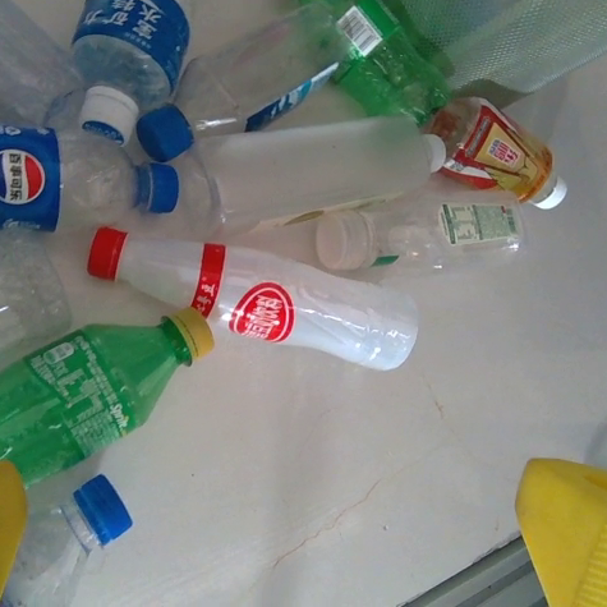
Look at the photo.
Input: If a hand at the photo's centre retreats from the blue cap at <100, 504>, does it go left or right?
Output: right
Input: Suppose the red cap at <109, 242> gets packed so it sits right over the red-capped white bottle at <265, 297>. In the photo, does the red cap at <109, 242> move left or right?
Output: right
Input: To shift the view from the red cap at <109, 242> toward the red-capped white bottle at <265, 297>, should the camera pan right or left?
Output: right
